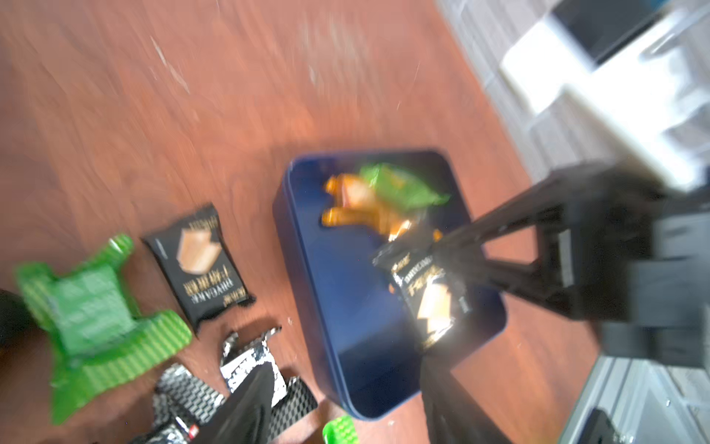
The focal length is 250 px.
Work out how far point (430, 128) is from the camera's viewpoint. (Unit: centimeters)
38.1 cm.
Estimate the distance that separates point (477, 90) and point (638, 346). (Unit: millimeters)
492 mm.
